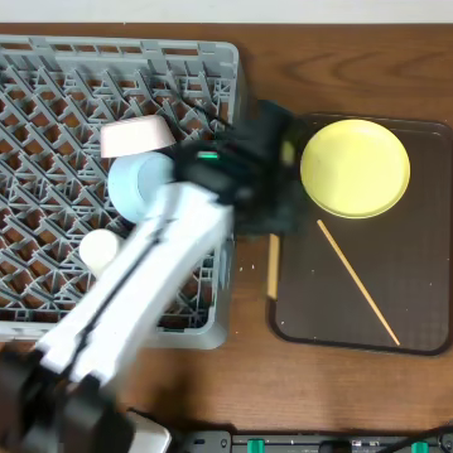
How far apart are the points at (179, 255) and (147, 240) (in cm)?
2.9
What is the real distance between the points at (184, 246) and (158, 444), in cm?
30.0
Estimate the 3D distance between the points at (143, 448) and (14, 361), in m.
0.256
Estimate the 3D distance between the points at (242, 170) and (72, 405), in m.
0.240
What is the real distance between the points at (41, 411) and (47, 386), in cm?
2.7
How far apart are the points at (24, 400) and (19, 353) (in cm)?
6.4
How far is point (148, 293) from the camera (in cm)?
45.1
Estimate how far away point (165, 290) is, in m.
0.479
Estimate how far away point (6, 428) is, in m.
0.432
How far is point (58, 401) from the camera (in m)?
0.460
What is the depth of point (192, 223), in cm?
48.3
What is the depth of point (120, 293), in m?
0.444
